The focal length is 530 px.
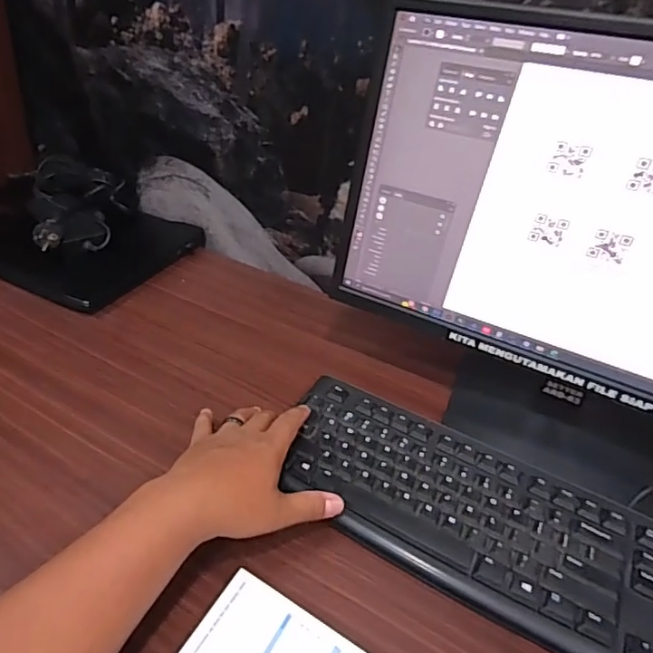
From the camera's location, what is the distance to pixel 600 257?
47.9 centimetres

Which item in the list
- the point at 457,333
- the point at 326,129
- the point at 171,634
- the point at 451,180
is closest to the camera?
the point at 171,634

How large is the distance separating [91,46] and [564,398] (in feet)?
2.576

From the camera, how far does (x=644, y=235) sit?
46.0 cm

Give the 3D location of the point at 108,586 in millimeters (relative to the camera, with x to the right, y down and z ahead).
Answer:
(-133, 157, 305)

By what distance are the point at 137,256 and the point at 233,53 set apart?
0.301 metres

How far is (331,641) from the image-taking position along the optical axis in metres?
0.373

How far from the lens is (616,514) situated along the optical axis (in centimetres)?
48.7

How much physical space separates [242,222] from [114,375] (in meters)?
0.328

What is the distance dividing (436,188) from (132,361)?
1.194 feet

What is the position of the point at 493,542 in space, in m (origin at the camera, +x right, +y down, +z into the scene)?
(0.125, 0.170, 0.446)

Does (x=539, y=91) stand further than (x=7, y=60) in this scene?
No

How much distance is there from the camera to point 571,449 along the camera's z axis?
571 mm

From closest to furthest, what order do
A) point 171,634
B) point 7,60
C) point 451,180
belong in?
point 171,634 → point 451,180 → point 7,60

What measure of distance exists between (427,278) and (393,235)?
2.15 inches

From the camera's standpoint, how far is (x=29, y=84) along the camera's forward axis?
0.837 meters

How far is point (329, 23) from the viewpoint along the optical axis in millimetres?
596

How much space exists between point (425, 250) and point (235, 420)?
0.803 feet

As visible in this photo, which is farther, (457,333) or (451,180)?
(457,333)

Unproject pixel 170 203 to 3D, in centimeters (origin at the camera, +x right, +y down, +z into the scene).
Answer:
(-25.5, -19.8, 82.3)

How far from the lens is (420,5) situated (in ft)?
1.441

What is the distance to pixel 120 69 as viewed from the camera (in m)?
0.735

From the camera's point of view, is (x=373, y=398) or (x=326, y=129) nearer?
(x=373, y=398)
